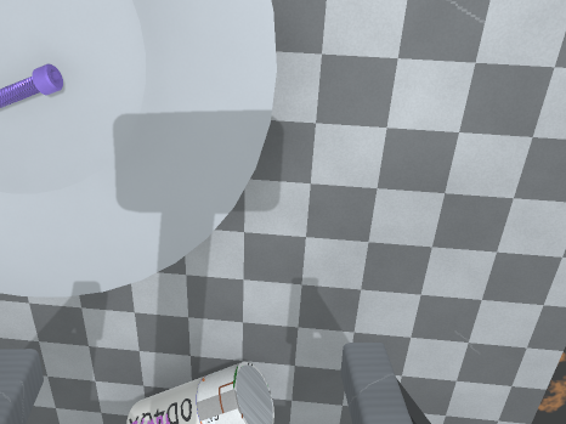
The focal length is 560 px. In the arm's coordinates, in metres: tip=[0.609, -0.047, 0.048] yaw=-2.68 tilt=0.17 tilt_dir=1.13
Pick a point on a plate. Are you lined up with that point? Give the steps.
Plate: pixel (124, 107)
Going straight down, the gripper lands at: (236, 191)
Offset right in the image ~ -0.041 m
Offset up in the image ~ 0.025 m
Image right, in the arm's axes = (cos(yaw), sin(yaw)) = (cos(-2.68), sin(-2.68)) = (-0.895, -0.445)
Image up, in the arm's axes = (-sin(yaw), cos(yaw)) = (0.445, -0.895)
Move = offset right * image right + offset up * image up = -0.041 * (-0.895, -0.445) + 0.025 * (0.445, -0.895) = (0.048, -0.004) m
Goal = tip + move = (0.609, -0.047) + (0.048, -0.004) = (0.657, -0.051) m
Length of the move = sqrt(0.048**2 + (-0.004)**2) = 0.048 m
Lined up (within 0.02 m)? 0.048 >= 0.02, so no
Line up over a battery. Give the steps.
Battery: pixel (201, 418)
Going straight down, the gripper lands at: (236, 191)
Offset right in the image ~ -0.014 m
Offset up in the image ~ -0.107 m
Image right, in the arm's axes = (cos(yaw), sin(yaw)) = (cos(-2.68), sin(-2.68)) = (-0.895, -0.445)
Image up, in the arm's axes = (-sin(yaw), cos(yaw)) = (0.445, -0.895)
Move = offset right * image right + offset up * image up = -0.014 * (-0.895, -0.445) + (-0.107) * (0.445, -0.895) = (-0.035, 0.102) m
Goal = tip + move = (0.609, -0.047) + (-0.035, 0.102) = (0.574, 0.055) m
Length of the move = sqrt((-0.035)**2 + 0.102**2) = 0.108 m
Already lined up (within 0.02 m)? 0.108 >= 0.02, so no
